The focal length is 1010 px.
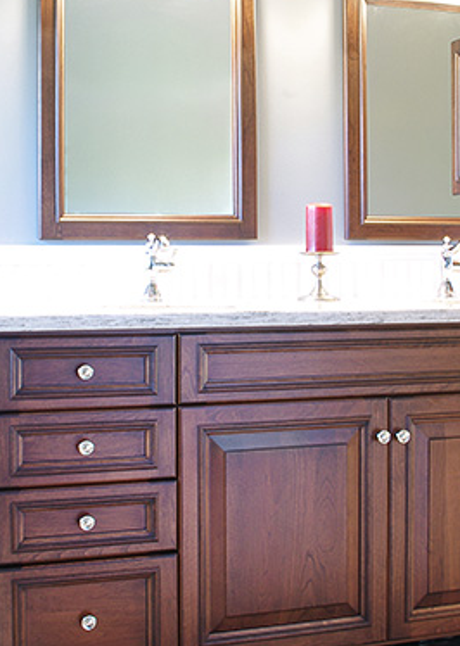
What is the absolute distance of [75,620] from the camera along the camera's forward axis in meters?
2.05

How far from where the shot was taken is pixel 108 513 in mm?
2070

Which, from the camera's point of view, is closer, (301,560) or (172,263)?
(301,560)

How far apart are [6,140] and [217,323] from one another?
0.90 m

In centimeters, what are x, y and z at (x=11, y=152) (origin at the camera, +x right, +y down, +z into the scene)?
(-56, -44, 263)

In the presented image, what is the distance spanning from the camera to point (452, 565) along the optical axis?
7.51 feet

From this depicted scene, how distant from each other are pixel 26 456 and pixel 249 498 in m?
0.48

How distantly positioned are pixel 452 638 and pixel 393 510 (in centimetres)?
39

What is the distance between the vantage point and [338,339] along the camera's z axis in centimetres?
219

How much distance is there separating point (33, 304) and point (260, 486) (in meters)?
0.65

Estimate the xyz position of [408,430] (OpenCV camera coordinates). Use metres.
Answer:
(0.40, 0.24, 2.25)

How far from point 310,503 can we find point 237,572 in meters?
0.21

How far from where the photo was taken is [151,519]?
6.87 feet

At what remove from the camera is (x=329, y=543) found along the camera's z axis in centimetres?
220

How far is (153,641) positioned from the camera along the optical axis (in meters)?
2.10

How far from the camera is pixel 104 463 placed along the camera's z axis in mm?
2065

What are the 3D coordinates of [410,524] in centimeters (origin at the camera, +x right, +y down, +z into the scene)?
(40, 45, 225)

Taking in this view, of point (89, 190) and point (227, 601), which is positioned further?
point (89, 190)

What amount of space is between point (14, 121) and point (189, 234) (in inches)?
21.1

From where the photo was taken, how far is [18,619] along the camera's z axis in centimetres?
201

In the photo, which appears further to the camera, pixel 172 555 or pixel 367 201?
pixel 367 201
